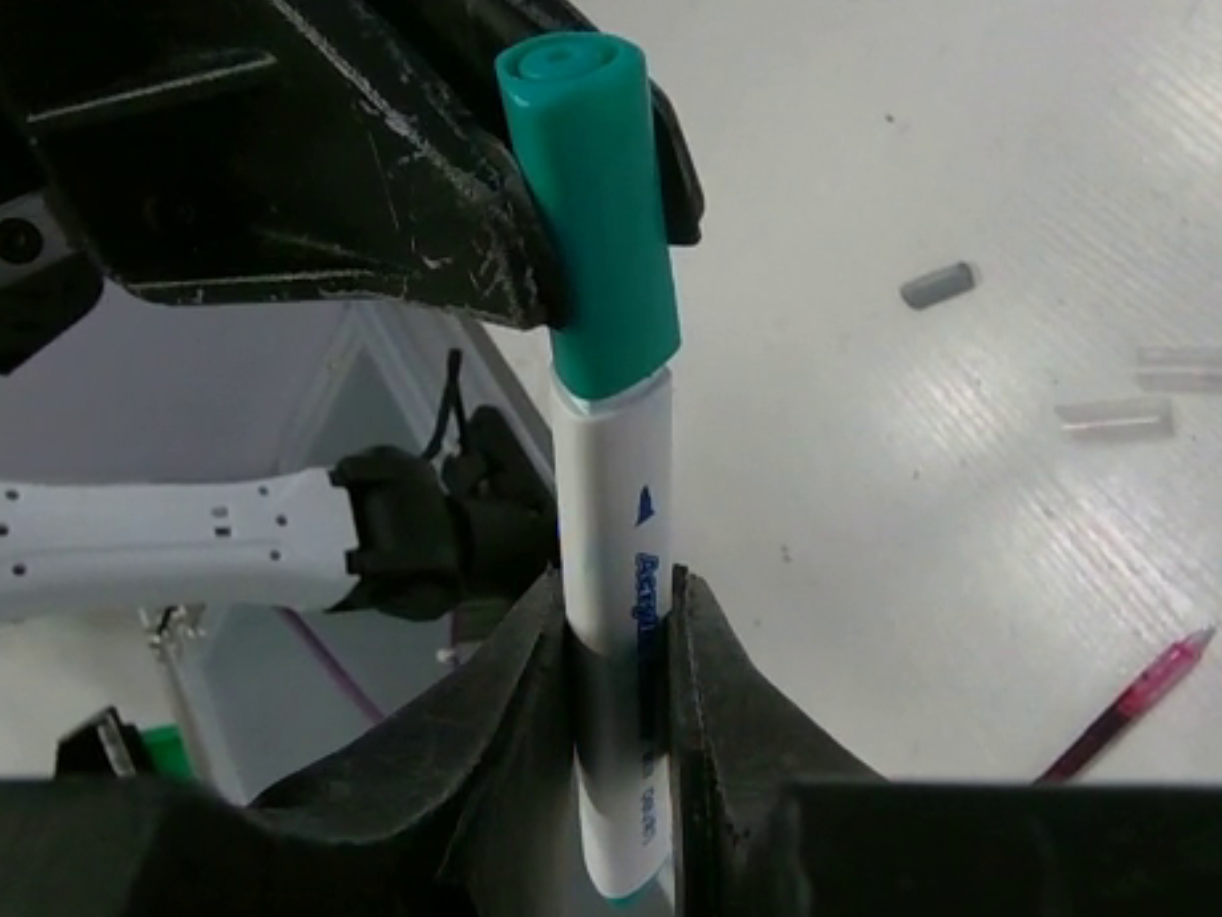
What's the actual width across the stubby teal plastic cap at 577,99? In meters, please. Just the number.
0.010

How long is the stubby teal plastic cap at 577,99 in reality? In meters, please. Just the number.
0.031

